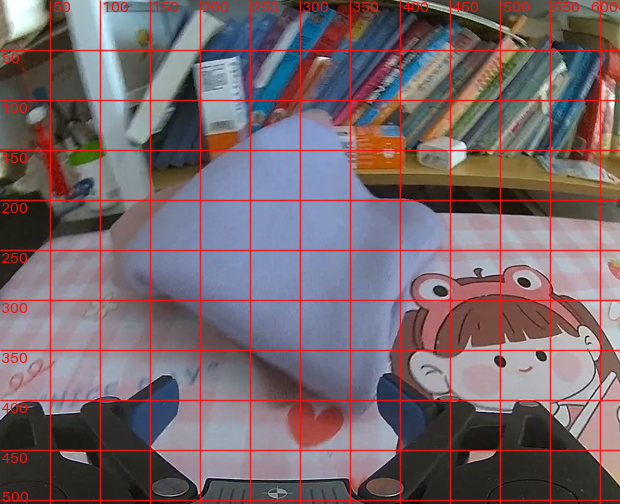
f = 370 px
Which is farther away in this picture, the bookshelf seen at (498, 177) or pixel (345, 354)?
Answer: Of the bookshelf seen at (498, 177) and pixel (345, 354), the more remote from the camera is the bookshelf seen at (498, 177).
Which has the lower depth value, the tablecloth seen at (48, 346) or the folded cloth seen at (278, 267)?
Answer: In the comparison between the tablecloth seen at (48, 346) and the folded cloth seen at (278, 267), the closer to the camera is the folded cloth.
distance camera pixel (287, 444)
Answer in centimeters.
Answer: Measured from the camera, pixel (287, 444) is 19.0 cm away.
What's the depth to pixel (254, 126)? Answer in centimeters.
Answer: The camera is separated from pixel (254, 126) by 45.0 cm.
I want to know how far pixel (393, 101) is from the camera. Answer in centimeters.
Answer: From the viewpoint of this photo, pixel (393, 101) is 42.6 cm away.
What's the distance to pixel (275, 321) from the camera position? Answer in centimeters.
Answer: Pixel (275, 321) is at a depth of 20.0 cm.
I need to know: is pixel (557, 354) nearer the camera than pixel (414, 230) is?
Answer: Yep.
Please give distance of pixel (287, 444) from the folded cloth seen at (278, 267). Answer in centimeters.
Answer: Pixel (287, 444) and the folded cloth seen at (278, 267) are 10.6 cm apart.
